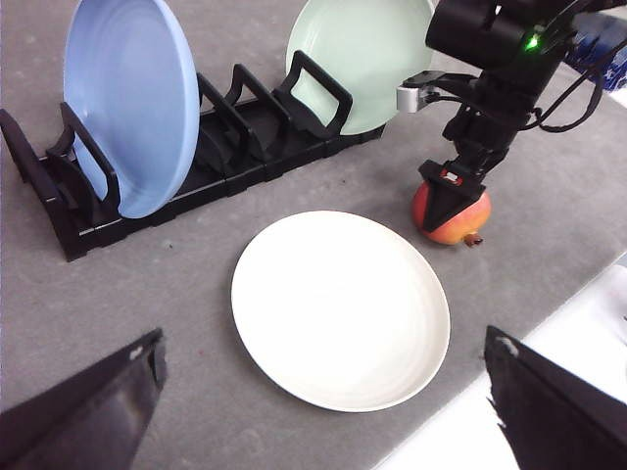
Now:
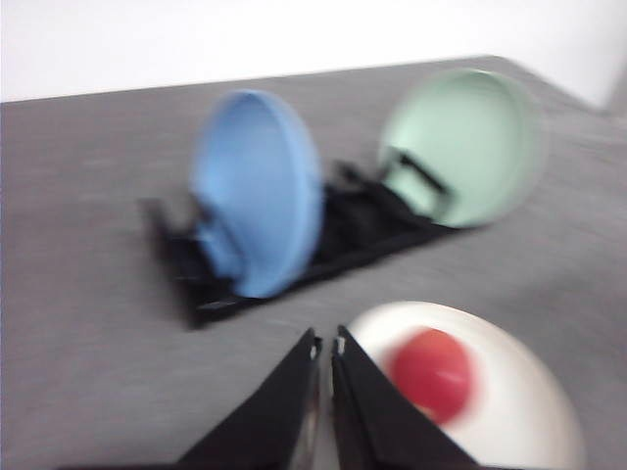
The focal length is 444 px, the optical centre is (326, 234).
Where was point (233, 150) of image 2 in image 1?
[103, 49]
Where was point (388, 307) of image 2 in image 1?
[292, 219]
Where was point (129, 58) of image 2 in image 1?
out of view
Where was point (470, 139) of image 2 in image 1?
[371, 41]
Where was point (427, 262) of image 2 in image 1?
[332, 173]
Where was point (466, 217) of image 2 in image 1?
[365, 124]
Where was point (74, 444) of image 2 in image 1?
out of view
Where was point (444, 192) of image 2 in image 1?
[345, 98]
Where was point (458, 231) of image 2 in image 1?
[362, 141]
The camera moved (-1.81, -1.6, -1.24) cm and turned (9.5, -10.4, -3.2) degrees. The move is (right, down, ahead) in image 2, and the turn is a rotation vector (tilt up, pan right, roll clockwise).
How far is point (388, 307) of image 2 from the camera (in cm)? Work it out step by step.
In image 1: (292, 219)
Lens distortion: small
Corrected for the turn = (292, 219) rotated by (-9.5, 10.4, 3.2) degrees = (372, 294)
Shift in x = 372 − 388 = -16 px
Pixels from centre = 372 − 326 = 46 px
Depth = (focal length × move right − pixels from centre × move ahead) / shift = (444 × (-1.81) − 46 × (-1.24)) / (-16) = (-803.64 − (-57.04)) / (-16) = -746.6 / (-16) = 46.7 cm
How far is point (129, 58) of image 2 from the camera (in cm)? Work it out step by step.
In image 1: out of view, so can't triangulate
Estimated depth ≈ 72.3 cm
